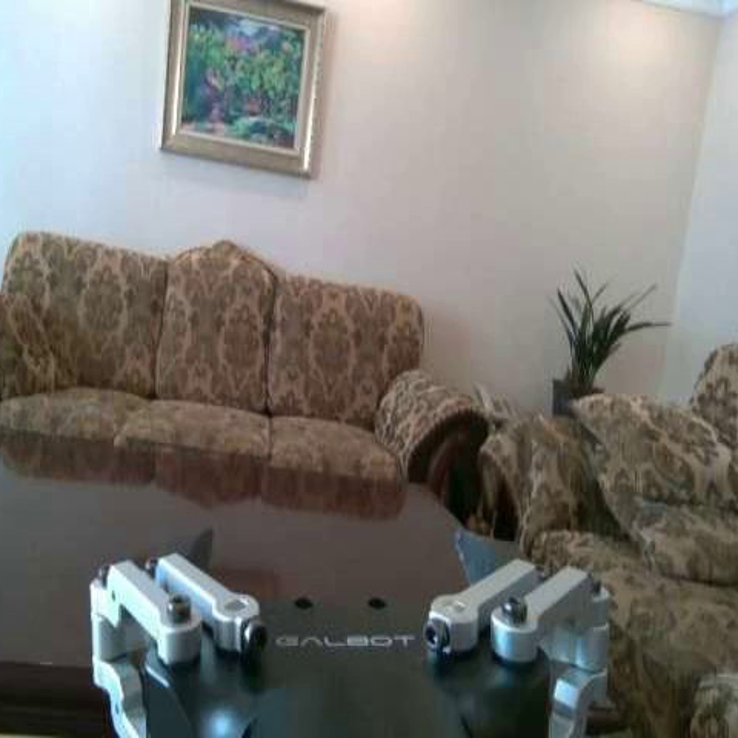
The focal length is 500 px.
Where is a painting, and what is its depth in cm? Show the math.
Pixel: (242, 93)
Edges: (167, 77), (318, 90)
Apparent size = √((318 − 167)² + (90 − 77)²) = 152 px
True size ≈ 79.3 cm
Distance = focal length × true size / apparent size = 500 × 79.3 / 152 = 260.9 cm
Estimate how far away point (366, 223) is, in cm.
277.7
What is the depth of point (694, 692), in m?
1.022
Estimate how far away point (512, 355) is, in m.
2.896
